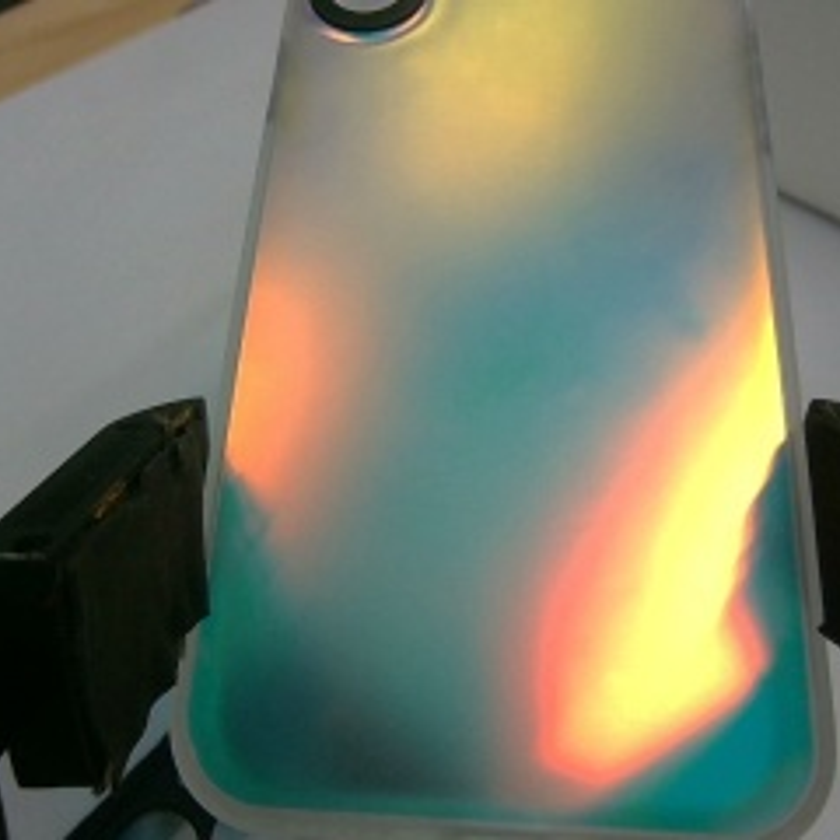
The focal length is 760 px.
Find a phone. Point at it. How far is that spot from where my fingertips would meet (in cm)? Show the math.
Where the fingertips would meet: at (500, 464), depth ≈ 11.2 cm
Phone: at (505, 656), depth ≈ 8.3 cm
Forward = object depth - fingertip depth = 8.3 - 11.2 = -2.9 cm
Right of the fingertips ≈ -0.2 cm
Down from the fingertips ≈ 1.9 cm
Straight-line distance = √(forward² + right² + down²) = √((-2.9)² + (-0.2)² + 1.9²) = 3.5 cm
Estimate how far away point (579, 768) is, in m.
0.081
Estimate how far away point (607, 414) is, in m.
0.089
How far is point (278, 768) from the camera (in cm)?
8.3
